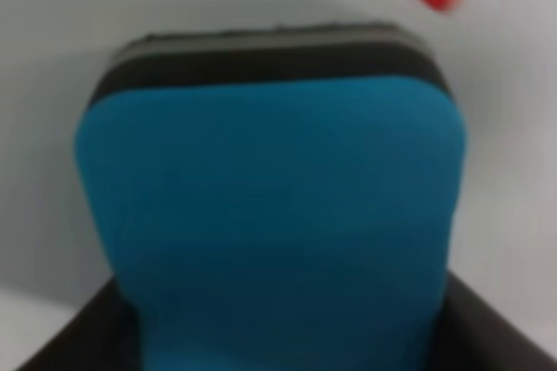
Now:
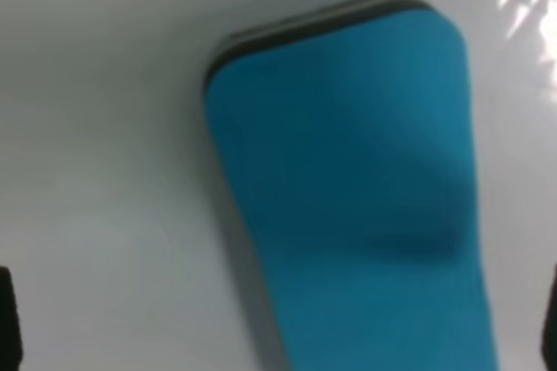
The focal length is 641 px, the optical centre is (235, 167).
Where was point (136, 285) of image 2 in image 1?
out of view
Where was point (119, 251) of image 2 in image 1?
out of view
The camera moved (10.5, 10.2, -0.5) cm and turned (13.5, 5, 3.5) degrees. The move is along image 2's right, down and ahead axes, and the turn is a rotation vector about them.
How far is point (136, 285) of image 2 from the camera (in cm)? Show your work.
Match in image 1: out of view, so can't triangulate
Depth by eye ~ 15.3 cm
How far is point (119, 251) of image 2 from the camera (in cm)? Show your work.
Match in image 1: out of view, so can't triangulate
Depth by eye ~ 14.9 cm
